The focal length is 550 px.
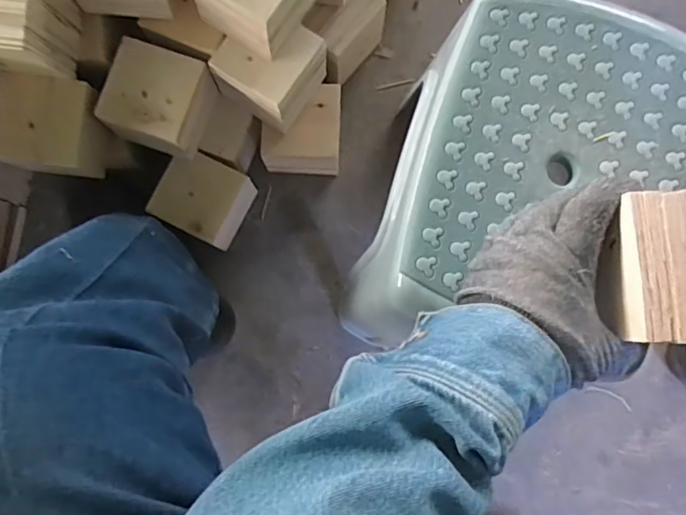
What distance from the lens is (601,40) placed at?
0.449 metres

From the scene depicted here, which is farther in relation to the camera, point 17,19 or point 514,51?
point 17,19

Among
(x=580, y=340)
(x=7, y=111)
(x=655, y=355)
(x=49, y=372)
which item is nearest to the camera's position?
(x=49, y=372)

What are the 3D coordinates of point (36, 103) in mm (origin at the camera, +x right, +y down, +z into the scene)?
(-329, -166, 587)

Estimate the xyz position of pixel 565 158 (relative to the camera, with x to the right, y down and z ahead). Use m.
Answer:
(0.180, -0.080, 0.442)

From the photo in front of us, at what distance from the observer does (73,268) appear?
0.421 meters

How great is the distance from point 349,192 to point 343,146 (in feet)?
0.213

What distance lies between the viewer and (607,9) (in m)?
0.456

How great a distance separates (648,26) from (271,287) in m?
0.502

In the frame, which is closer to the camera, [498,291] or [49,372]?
[49,372]

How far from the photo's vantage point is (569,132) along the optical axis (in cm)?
44.1

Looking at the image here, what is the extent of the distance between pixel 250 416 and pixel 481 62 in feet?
1.649

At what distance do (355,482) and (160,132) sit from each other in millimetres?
466

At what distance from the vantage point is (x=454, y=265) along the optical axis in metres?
0.425

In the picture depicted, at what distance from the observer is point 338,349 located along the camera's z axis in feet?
2.337

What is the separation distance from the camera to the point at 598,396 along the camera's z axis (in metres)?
0.707

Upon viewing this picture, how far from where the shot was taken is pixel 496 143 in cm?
43.8

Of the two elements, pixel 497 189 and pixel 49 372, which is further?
pixel 497 189

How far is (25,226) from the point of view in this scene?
0.754 m

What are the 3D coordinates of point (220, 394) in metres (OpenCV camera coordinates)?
(-0.159, 0.177, 0.707)

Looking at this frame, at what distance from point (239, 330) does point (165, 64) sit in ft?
1.097

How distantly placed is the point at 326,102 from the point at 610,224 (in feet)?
1.340

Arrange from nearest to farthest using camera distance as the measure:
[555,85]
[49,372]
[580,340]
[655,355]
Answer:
[49,372]
[580,340]
[555,85]
[655,355]
